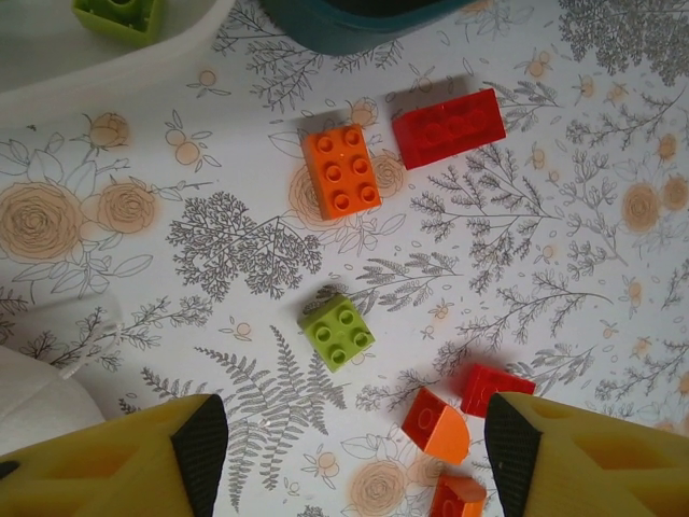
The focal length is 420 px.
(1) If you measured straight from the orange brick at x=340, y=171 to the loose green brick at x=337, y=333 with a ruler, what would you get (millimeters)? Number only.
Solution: 90
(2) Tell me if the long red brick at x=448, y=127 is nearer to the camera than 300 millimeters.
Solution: Yes
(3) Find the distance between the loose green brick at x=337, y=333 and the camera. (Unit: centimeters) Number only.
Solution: 23.8
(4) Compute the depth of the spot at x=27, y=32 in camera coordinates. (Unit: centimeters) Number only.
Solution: 19.8
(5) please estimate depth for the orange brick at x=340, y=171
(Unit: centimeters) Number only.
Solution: 23.0
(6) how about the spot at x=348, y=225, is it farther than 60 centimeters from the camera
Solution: No
